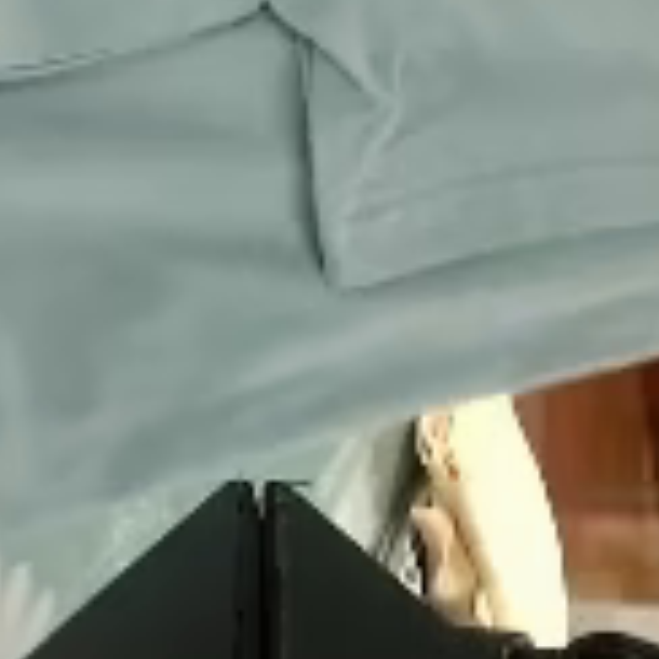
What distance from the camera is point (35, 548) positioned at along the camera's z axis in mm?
435

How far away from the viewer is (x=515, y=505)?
0.83m

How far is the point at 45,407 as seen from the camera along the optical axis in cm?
40.2

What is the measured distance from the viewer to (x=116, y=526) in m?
0.48

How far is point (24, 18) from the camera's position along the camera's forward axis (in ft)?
1.28

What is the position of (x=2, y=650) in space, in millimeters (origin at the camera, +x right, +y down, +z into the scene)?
(-106, 105, 419)

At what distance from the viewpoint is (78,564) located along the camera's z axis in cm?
45.8

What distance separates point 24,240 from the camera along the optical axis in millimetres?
389

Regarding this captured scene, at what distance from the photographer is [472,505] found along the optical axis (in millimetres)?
778

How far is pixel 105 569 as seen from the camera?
472 mm
